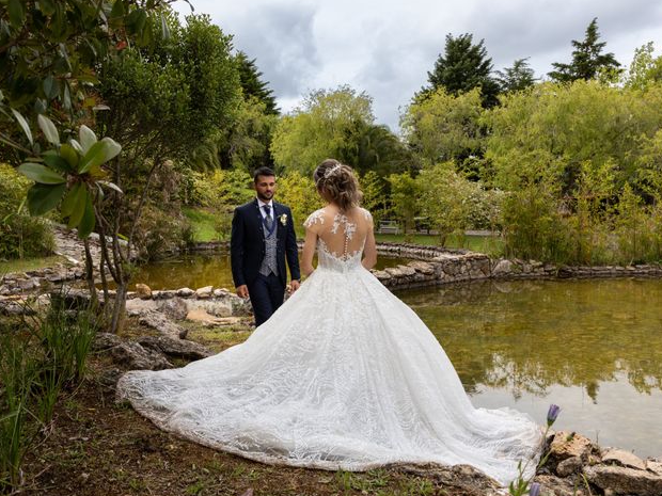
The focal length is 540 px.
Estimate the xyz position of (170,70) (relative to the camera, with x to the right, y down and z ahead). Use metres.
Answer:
(-1.41, -1.56, 4.75)

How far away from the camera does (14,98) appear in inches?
62.6

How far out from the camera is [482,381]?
5741mm

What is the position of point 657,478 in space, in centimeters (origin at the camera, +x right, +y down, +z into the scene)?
(184, 130, 302)

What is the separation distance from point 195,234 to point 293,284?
54.0 feet

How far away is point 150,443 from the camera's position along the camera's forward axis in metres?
2.82

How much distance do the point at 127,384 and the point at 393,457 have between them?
1.75 meters

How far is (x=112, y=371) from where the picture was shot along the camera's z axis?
12.1 ft

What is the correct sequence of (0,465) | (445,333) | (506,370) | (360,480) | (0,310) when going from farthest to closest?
1. (445,333)
2. (506,370)
3. (0,310)
4. (360,480)
5. (0,465)

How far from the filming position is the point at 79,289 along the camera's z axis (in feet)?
29.1

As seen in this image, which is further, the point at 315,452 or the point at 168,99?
the point at 168,99

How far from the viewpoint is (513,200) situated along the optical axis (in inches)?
557

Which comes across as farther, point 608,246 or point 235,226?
point 608,246

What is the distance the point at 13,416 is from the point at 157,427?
40.8 inches

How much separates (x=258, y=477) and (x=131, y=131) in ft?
12.4

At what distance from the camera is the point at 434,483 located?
2.63 m

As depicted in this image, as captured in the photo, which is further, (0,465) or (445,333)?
(445,333)

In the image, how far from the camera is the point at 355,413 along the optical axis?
329 centimetres

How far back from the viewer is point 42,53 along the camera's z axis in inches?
72.0

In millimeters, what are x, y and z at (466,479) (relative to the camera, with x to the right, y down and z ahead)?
(683, 1171, 2711)

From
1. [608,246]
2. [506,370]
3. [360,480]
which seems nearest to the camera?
[360,480]

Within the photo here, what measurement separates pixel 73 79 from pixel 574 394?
512 centimetres

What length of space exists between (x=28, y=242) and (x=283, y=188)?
9.33 m
